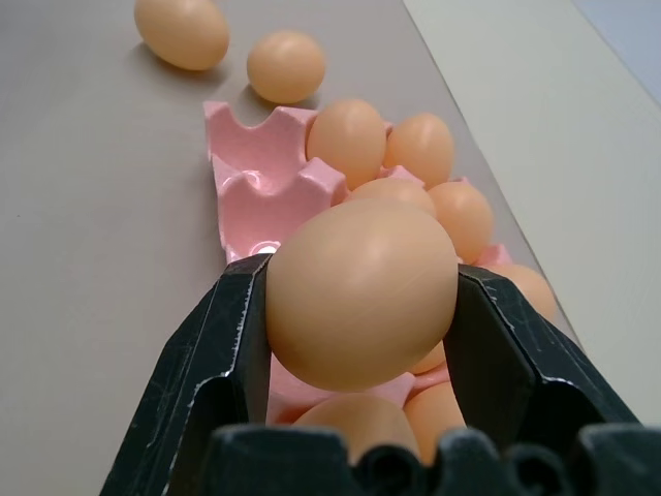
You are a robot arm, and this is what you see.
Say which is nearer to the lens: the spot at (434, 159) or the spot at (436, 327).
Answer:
the spot at (436, 327)
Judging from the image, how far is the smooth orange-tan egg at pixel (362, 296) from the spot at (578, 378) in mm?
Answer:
approx. 36 millimetres
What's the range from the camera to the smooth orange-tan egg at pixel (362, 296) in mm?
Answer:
approx. 75 millimetres
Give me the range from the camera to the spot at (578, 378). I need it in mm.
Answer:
approx. 60 millimetres
